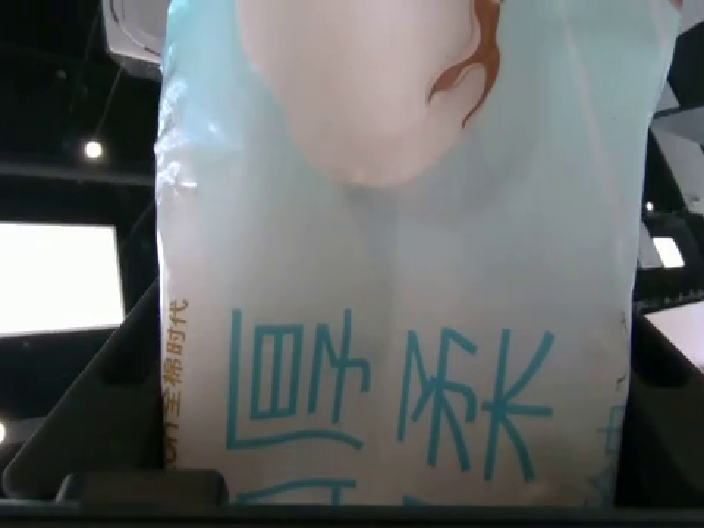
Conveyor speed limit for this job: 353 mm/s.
Give me the range from the camera to the point at [399, 253]. Measure in cm.
approximately 7.9 centimetres
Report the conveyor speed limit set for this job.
353 mm/s
From the camera, how far is the point at [430, 258] in cm?
approximately 7.9 centimetres
So is the pack at [404, 294] further from the camera than 20 centimetres, would you say? Reply YES or NO.
NO
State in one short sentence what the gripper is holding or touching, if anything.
The gripper appears to be holding a pale plastic package with teal Chinese lettering, between its dark jaws.
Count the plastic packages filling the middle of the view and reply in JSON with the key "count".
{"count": 1}
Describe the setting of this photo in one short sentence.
It is an indoor space with a dark ceiling, small bright lights and glowing white panels.
